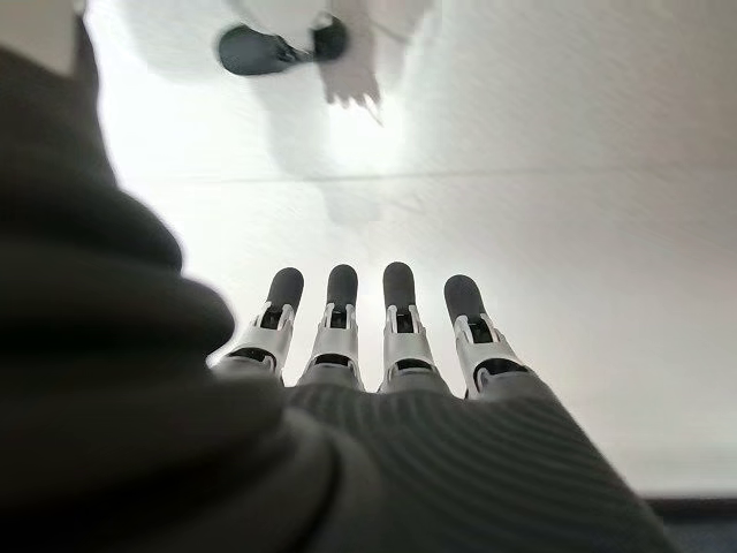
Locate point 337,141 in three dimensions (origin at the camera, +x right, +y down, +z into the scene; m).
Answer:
(-0.001, -0.220, 0.542)

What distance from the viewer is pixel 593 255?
0.588 metres

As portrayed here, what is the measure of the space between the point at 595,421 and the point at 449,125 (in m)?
0.706

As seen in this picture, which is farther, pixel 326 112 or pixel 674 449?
pixel 674 449

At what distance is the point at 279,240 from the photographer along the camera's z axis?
61.7 cm

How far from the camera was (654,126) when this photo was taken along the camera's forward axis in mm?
488

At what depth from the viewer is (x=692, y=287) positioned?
58.9 cm

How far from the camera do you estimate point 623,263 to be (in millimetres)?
587

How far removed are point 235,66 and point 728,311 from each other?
93.5cm

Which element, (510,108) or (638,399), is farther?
(638,399)

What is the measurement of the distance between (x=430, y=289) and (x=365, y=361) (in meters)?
0.212

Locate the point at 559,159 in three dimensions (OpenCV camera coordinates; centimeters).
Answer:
(34.2, -18.6, 52.9)

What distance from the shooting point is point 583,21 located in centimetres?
44.7

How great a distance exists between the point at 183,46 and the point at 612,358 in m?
0.923

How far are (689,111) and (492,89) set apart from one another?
280mm

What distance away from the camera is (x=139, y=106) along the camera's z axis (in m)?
0.526

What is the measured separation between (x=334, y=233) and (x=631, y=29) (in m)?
0.498

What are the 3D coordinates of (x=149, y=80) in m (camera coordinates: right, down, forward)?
(-0.281, -0.297, 0.508)

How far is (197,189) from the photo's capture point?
22.97 inches

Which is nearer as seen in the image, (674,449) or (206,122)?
(206,122)

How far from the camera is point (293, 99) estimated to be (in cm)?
51.4
